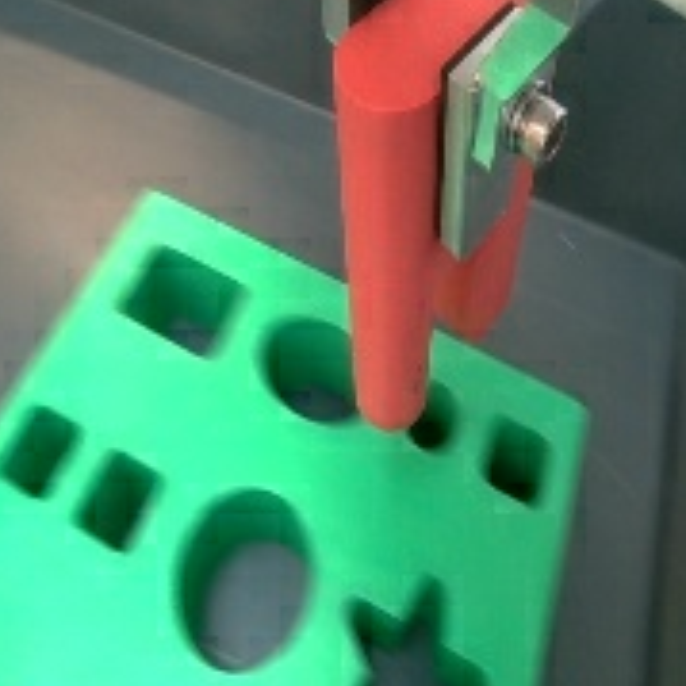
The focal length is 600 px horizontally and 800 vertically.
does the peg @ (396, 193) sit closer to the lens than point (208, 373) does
yes
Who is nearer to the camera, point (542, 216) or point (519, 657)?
From the camera's viewpoint, the closer of point (542, 216) and point (519, 657) is point (519, 657).
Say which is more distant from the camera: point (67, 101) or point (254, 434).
Between point (67, 101) and point (254, 434), the object deeper in the scene is point (67, 101).
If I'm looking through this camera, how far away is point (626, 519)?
Looking through the camera, point (626, 519) is about 11.6 inches away.
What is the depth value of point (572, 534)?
From the viewpoint of this photo, point (572, 534) is 11.5 inches away.
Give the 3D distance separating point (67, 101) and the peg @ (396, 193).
The distance separating point (67, 101) and the peg @ (396, 193) is roughly 14.4 inches.
